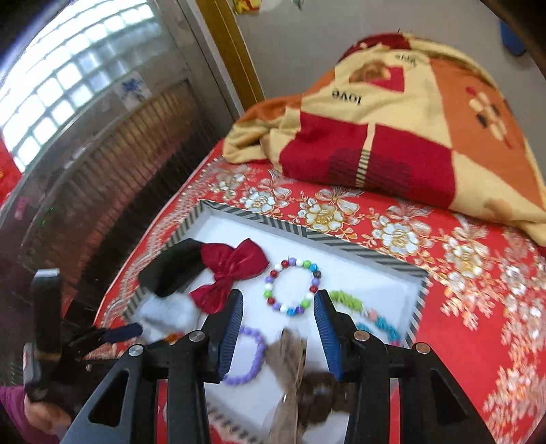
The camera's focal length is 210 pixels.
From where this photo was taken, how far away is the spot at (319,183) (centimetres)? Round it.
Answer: It's roughly 32 centimetres from the lens.
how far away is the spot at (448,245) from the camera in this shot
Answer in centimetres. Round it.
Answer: Close to 21 centimetres.
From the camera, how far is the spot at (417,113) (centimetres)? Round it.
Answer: It's 23 centimetres away.
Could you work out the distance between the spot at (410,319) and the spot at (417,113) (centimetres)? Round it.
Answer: Looks like 31 centimetres.
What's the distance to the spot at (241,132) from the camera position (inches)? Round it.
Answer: It's about 15 inches away.
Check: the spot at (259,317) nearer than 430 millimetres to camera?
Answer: Yes
